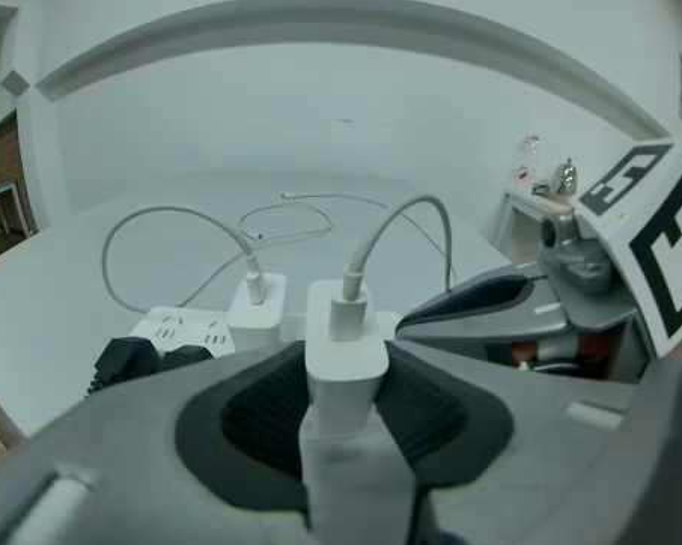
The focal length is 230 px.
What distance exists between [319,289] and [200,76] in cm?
131.8

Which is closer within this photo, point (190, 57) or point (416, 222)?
point (416, 222)

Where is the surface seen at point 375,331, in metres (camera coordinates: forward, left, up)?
(0.097, -0.015, -0.026)

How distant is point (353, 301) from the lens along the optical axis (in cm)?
8.7

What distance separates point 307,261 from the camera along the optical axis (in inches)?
12.46

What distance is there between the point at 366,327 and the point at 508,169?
1.26 meters

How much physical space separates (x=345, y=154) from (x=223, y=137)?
0.61 metres

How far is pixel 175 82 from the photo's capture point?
2.462 ft

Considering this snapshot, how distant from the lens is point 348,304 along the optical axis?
0.284 ft

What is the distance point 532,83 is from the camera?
25.79 inches

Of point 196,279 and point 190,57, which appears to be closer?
point 196,279

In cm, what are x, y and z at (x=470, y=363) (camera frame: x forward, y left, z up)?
(7.3, -4.5, -3.3)

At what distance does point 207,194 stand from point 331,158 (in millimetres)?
606

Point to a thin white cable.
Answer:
[377,231]

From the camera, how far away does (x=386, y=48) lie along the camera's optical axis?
671 millimetres

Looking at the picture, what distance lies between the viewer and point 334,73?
0.74 meters

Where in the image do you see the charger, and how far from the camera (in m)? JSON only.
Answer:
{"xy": [347, 375], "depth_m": 0.082}

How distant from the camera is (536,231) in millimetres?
1024

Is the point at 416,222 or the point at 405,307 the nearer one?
the point at 405,307
